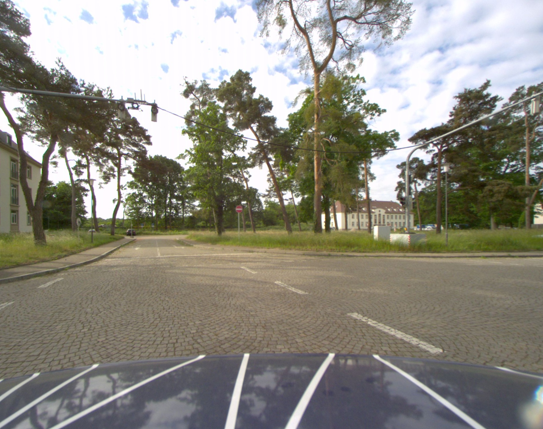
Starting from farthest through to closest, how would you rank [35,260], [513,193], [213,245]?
[513,193] → [213,245] → [35,260]

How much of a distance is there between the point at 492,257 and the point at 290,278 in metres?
12.9

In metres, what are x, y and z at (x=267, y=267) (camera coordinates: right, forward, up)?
(-0.23, 10.68, -2.28)

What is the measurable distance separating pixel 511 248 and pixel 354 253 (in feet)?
31.7

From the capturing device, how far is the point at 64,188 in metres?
71.0

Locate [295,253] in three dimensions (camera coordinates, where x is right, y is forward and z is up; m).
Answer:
(1.43, 16.47, -2.54)

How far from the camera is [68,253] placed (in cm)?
1367

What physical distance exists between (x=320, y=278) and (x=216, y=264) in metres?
5.13

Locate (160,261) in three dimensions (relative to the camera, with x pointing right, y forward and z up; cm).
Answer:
(-582, 1238, -240)

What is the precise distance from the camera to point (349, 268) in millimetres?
10843

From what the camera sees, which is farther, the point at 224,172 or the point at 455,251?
the point at 224,172

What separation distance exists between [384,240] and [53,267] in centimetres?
1940

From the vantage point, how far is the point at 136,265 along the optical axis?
35.5ft

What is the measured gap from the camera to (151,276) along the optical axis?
26.8ft

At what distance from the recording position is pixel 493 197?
1059 inches

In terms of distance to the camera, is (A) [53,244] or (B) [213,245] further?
(B) [213,245]

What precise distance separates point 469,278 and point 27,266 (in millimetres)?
16671

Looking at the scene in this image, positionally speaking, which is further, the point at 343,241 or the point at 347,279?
the point at 343,241

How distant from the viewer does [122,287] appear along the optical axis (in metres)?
6.60

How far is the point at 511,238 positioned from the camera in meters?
17.9

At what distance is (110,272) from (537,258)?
21.6 m

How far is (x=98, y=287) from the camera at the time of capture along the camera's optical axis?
21.3 ft

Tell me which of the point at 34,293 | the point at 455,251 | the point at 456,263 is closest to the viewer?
the point at 34,293
